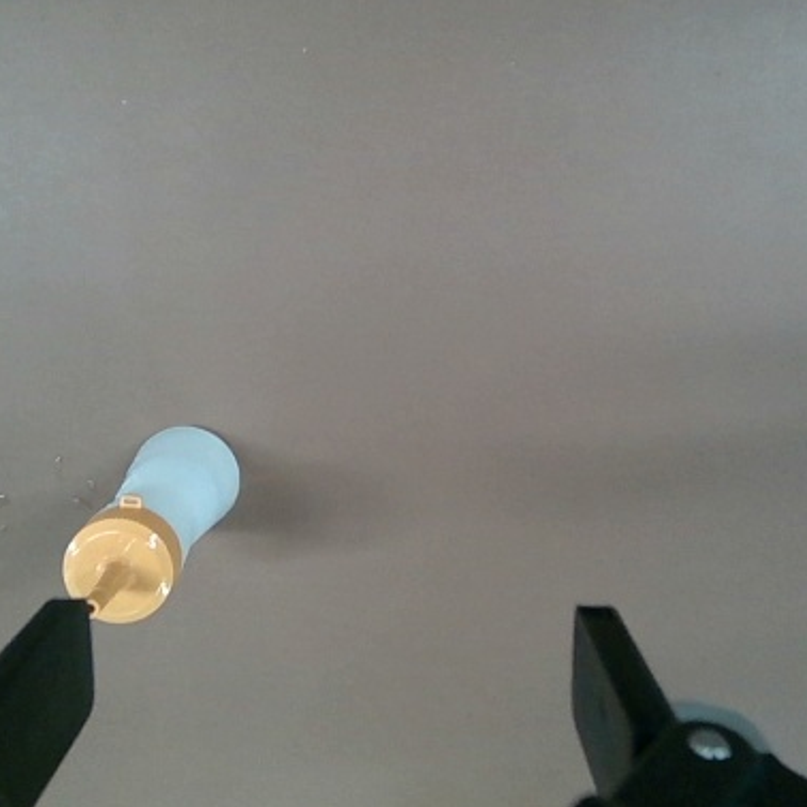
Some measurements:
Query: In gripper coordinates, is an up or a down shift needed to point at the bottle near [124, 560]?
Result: down
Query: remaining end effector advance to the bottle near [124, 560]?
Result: 216 millimeters
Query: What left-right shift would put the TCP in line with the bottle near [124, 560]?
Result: 113 millimeters left
